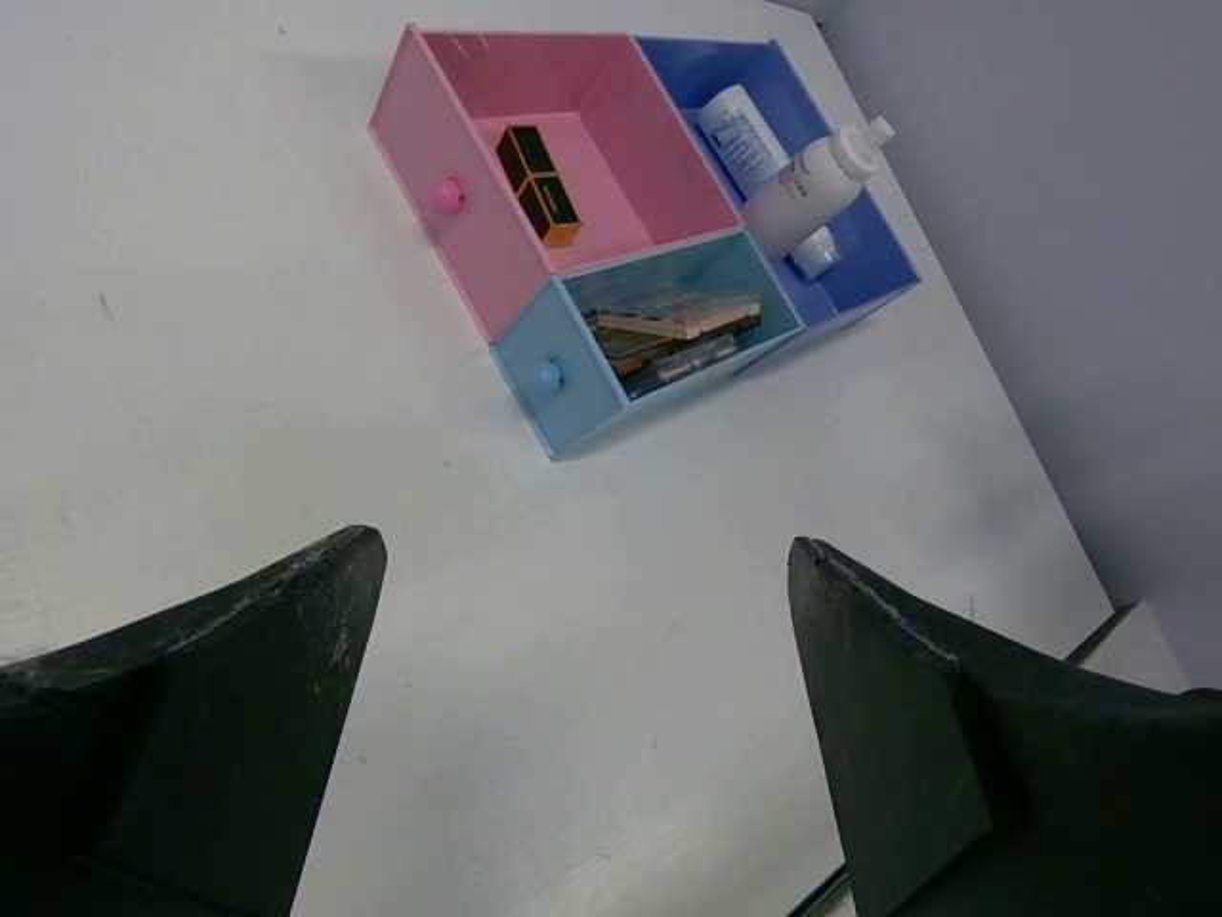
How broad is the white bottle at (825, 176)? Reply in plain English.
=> Edge to edge, the white bottle at (825, 176) spans 4.2 cm.
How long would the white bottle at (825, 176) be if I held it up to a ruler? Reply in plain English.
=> The overall length of the white bottle at (825, 176) works out to 10.0 cm.
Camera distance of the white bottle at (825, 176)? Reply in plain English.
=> Along the camera's viewing axis, the white bottle at (825, 176) is 44.2 cm out.
